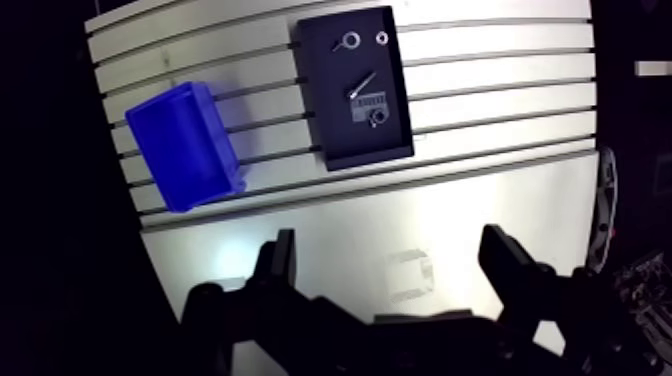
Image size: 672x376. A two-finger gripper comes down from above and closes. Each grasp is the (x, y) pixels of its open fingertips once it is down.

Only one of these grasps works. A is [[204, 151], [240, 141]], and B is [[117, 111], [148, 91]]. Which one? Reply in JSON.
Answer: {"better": "A", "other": "slips"}

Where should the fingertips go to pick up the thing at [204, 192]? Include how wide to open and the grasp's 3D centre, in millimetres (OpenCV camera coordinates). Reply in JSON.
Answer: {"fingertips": [[202, 147], [237, 134]], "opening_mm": 51, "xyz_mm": [-135, -68, 495]}

